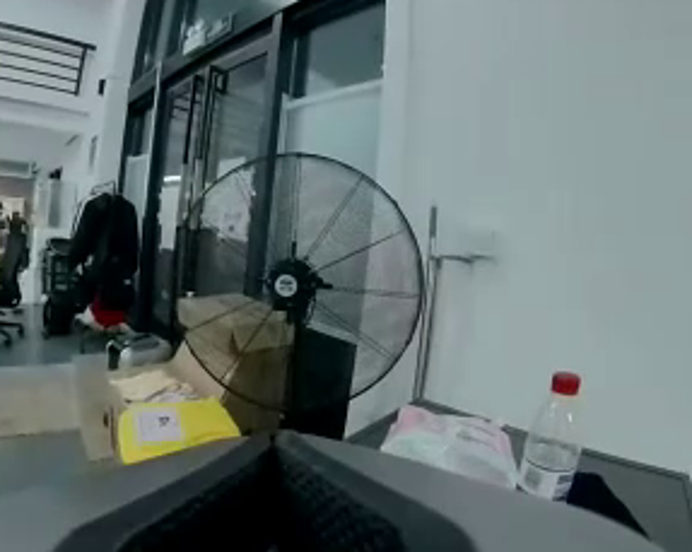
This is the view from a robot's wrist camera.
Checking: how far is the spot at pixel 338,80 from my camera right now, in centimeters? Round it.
185 centimeters
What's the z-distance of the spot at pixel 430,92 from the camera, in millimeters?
1111 millimeters
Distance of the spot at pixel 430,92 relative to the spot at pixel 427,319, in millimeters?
713 millimeters
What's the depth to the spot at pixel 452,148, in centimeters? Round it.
108 centimeters
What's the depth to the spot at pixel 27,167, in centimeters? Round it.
465 centimeters
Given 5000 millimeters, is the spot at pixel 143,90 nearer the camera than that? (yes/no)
Yes
